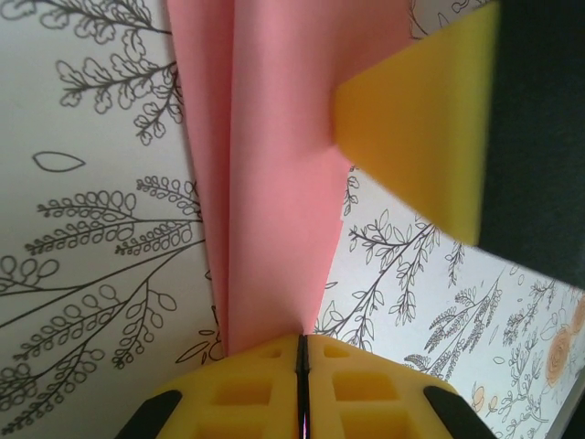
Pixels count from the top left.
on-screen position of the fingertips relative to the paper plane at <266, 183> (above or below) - below
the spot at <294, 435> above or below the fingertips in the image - below
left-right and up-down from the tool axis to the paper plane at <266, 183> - 0.8 centimetres to the left, 4.4 centimetres up
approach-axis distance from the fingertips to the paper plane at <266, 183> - 0.6 centimetres
